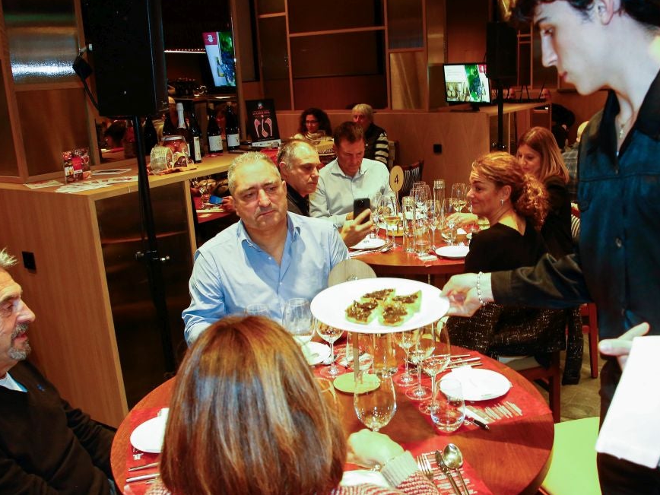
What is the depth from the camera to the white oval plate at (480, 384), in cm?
201.0
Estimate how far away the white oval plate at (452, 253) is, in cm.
372.7
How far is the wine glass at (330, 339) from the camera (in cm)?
213.9
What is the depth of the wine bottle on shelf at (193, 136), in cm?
471.5
